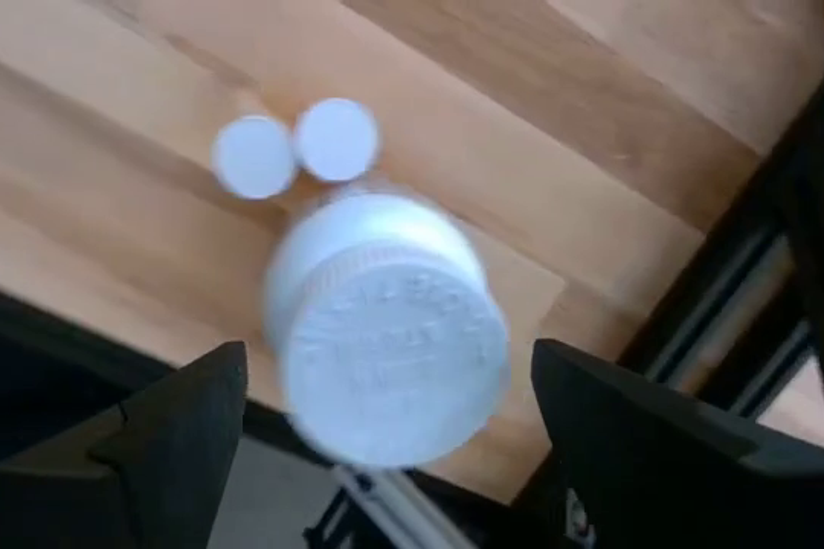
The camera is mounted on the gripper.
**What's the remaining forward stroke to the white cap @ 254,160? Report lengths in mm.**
67 millimeters

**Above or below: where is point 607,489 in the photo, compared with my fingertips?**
below

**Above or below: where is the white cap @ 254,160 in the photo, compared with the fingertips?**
above

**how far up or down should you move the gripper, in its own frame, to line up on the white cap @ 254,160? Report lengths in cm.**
3.4 centimeters up

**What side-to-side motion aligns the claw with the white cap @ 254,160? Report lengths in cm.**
4.2 centimeters left

